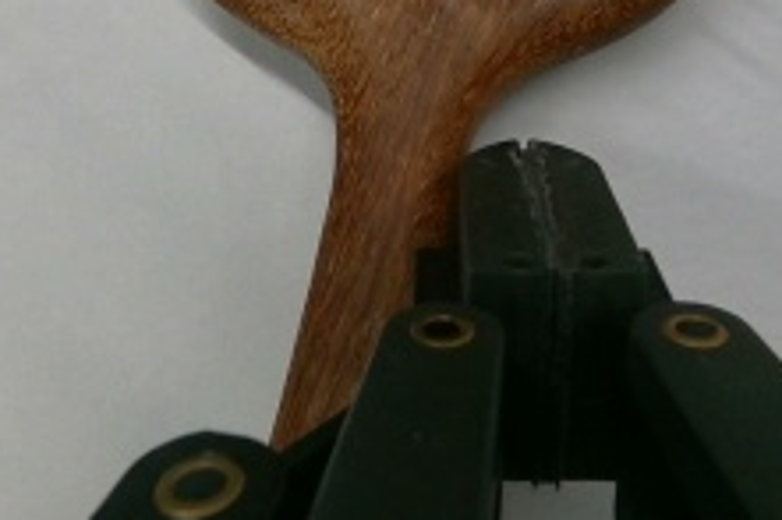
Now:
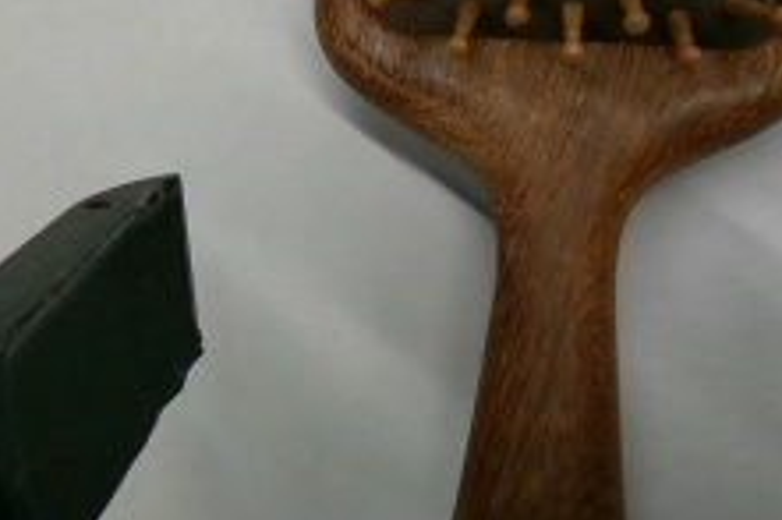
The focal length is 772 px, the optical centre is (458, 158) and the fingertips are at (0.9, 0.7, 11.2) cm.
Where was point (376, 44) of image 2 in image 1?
out of view
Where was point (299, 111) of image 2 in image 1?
[158, 17]
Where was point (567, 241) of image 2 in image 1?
[403, 142]
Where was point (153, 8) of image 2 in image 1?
out of view
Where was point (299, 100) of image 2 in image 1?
[158, 6]
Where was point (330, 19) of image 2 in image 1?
out of view
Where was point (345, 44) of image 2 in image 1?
out of view
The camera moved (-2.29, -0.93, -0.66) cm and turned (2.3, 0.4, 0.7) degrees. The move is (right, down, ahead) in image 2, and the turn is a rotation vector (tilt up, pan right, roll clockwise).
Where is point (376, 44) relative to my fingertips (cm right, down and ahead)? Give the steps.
Same point in image 1: out of view, so can't triangulate
Depth by eye ≈ 11.7 cm
Right of the camera = (x - centre x) · depth / focal length = (376 - 458) · 11.7 / 772 = -1.2 cm
Down from the camera = (y - centre y) · depth / focal length = (44 - 158) · 11.7 / 772 = -1.7 cm
From the fingertips = (right, down, depth) - fingertips = (-1.2, -1.7, 11.7) - (0.9, 0.7, 11.2) = (-2.1, -2.4, 0.5) cm
Between the fingers? no
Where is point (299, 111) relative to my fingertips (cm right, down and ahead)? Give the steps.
Same point in image 1: (158, 17)
Lens distortion: small
Without the rotation = (158, 17) rotated by (-2.3, -0.4, -0.7) degrees = (152, 52)
Parallax in x = 152 - 299 = -147 px
Pixels from centre = 152 - 458 = -306 px
Depth = (focal length · move right - pixels from centre · move ahead) / parallax = (772 · (-2.29) - (-306) · (-0.66)) / (-147) = (-1767.88 - 201.96) / (-147) = -1969.84 / (-147) = 13.4 cm
Right of the camera = (x - centre x) · depth / focal length = (299 - 458) · 13.4 / 772 = -2.8 cm
Down from the camera = (y - centre y) · depth / focal length = (111 - 158) · 13.4 / 772 = -0.8 cm
From the fingertips = (right, down, depth) - fingertips = (-2.8, -0.8, 13.4) - (0.9, 0.7, 11.2) = (-3.7, -1.5, 2.2) cm
Between the fingers? no
